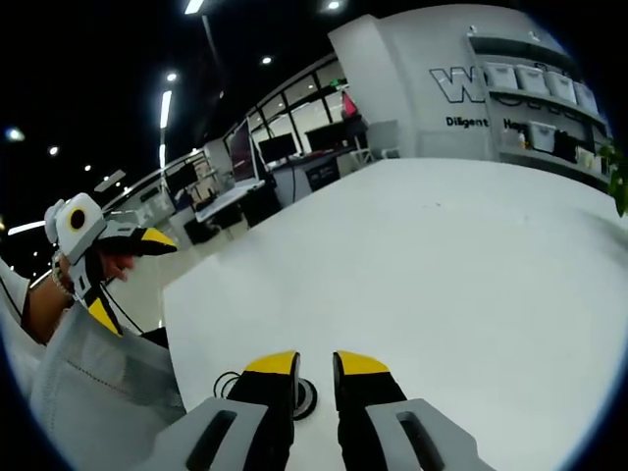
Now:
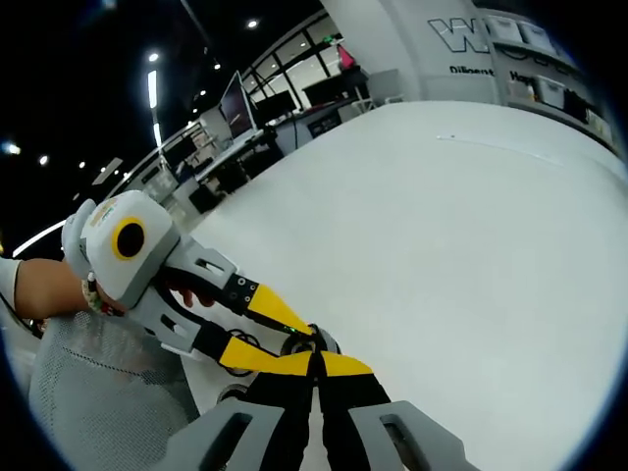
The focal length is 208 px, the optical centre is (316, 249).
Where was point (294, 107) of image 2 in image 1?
[295, 151]
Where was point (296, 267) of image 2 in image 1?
[285, 324]
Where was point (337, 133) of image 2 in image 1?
[330, 190]
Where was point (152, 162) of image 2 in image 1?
[153, 182]
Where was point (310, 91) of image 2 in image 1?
[312, 136]
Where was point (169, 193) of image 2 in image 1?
[165, 217]
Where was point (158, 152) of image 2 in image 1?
[160, 173]
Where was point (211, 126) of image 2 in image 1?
[214, 157]
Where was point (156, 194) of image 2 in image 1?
[151, 215]
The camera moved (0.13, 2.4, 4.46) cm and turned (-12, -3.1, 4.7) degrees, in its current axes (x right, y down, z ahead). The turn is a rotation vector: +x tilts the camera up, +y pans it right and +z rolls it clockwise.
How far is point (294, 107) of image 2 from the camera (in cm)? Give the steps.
In image 1: (295, 151)
Lens distortion: too large to triangulate
Estimated depth ≈ 229.3 cm
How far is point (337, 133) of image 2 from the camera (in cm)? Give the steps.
In image 1: (330, 190)
Lens distortion: too large to triangulate
Estimated depth ≈ 61.4 cm
